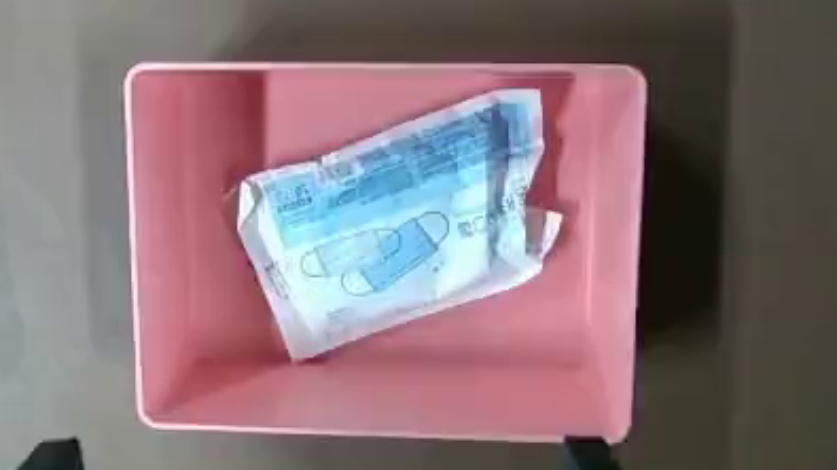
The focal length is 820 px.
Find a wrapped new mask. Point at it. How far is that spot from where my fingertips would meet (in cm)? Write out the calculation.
Where the fingertips would meet: pixel (330, 445), depth ≈ 15.6 cm
Wrapped new mask: pixel (403, 221), depth ≈ 58.6 cm
Ahead = object depth − fingertip depth = 58.6 − 15.6 = 43.0 cm
Right of the fingertips ≈ 2.8 cm
Down from the fingertips ≈ -1.0 cm
Distance = √(ahead² + right² + down²) = √(43.0² + 2.8² + (-1.0)²) = 43.1 cm
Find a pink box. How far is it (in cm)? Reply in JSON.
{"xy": [382, 422], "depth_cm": 54.0}
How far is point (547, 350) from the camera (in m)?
0.621
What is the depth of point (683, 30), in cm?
58.4
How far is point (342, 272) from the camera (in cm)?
59.6
